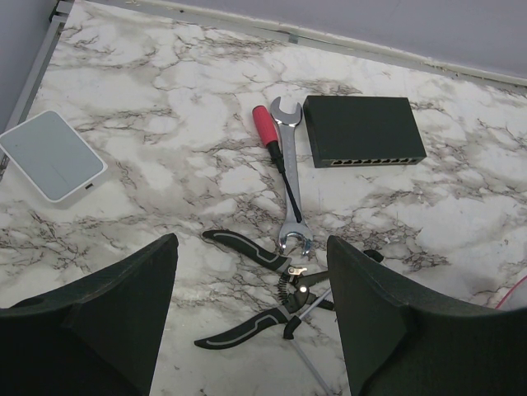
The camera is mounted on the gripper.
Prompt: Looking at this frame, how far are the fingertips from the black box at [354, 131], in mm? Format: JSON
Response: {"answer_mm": 335}

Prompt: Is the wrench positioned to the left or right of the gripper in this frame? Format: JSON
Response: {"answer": "right"}

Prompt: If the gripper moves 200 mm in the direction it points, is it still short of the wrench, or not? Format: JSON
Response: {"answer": true}

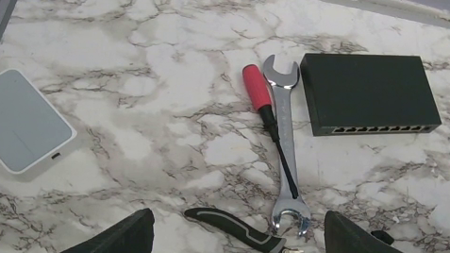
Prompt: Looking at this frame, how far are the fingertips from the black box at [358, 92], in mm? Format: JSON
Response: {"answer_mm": 335}

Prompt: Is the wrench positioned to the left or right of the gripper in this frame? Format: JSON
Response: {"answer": "right"}

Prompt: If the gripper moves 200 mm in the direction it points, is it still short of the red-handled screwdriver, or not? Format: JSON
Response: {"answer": true}

